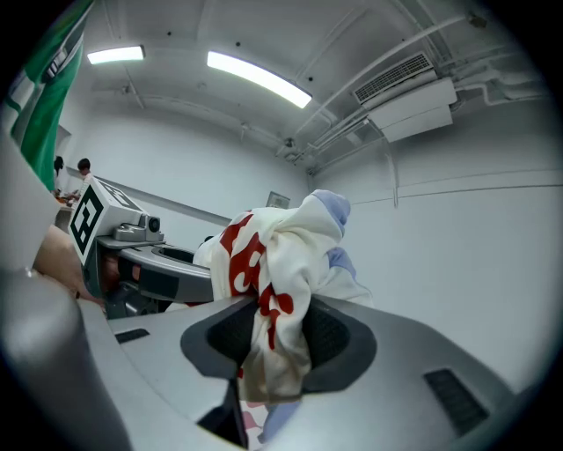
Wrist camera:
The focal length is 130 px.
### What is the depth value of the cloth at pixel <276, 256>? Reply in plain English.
Looking through the camera, the cloth at pixel <276, 256> is about 0.3 feet away.

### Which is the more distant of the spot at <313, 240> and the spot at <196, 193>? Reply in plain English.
Comparing the spot at <196, 193> and the spot at <313, 240>, the more distant object is the spot at <196, 193>.

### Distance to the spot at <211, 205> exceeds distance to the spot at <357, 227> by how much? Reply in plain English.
The spot at <211, 205> is more remote from the camera than the spot at <357, 227> by 1.4 feet.

